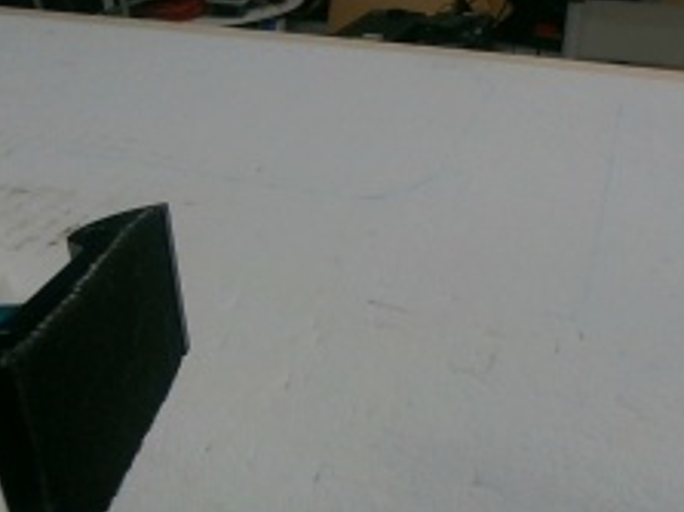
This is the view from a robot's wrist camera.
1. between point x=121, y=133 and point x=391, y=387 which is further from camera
point x=121, y=133
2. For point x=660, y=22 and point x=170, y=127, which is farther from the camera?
point x=660, y=22
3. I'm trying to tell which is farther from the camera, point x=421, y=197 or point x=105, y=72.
point x=105, y=72
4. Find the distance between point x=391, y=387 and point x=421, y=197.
around 112 millimetres
